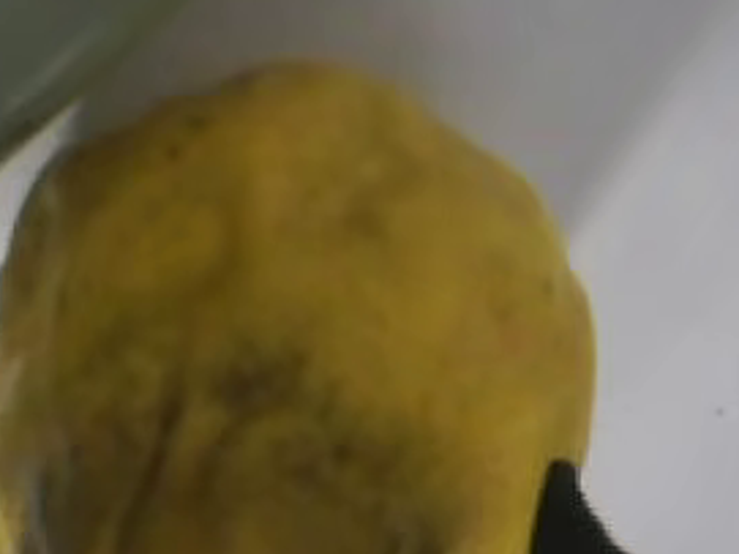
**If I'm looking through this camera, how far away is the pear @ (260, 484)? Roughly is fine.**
That's 12 cm.

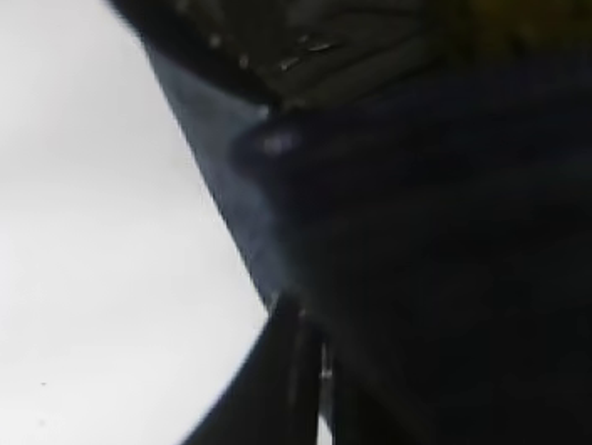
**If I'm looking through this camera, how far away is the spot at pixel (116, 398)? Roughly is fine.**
That's 18 cm.

